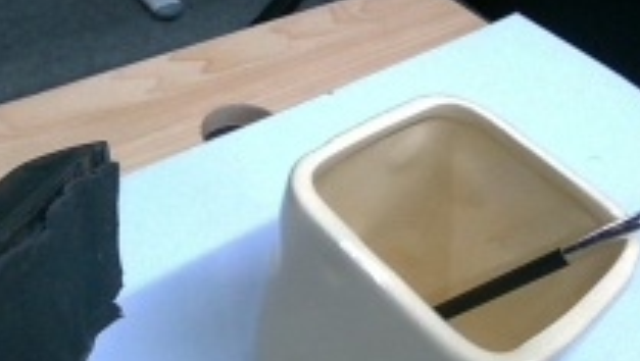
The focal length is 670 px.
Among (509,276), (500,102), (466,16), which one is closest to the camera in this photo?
(509,276)

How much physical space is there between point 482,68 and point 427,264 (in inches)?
8.66

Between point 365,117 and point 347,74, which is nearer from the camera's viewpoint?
point 365,117

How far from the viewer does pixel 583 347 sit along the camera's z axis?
0.296 m

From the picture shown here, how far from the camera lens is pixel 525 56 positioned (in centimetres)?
46.3

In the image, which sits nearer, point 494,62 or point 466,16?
point 494,62

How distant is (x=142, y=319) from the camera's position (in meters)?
0.265

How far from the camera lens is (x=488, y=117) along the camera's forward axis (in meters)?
0.214

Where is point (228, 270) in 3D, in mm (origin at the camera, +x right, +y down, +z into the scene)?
(-40, 39, 289)

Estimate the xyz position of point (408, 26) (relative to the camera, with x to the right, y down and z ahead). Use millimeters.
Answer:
(67, -118, 500)

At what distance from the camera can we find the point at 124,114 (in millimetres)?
376

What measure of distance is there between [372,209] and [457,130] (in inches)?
1.61

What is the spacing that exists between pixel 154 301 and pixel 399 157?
0.396 ft

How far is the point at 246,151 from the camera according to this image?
13.53 inches

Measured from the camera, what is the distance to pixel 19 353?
0.232ft

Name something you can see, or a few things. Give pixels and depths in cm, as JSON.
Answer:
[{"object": "cup", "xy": [427, 316], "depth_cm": 15.5}]

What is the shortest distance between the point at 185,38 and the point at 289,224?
136.1 centimetres

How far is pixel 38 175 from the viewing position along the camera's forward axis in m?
0.085
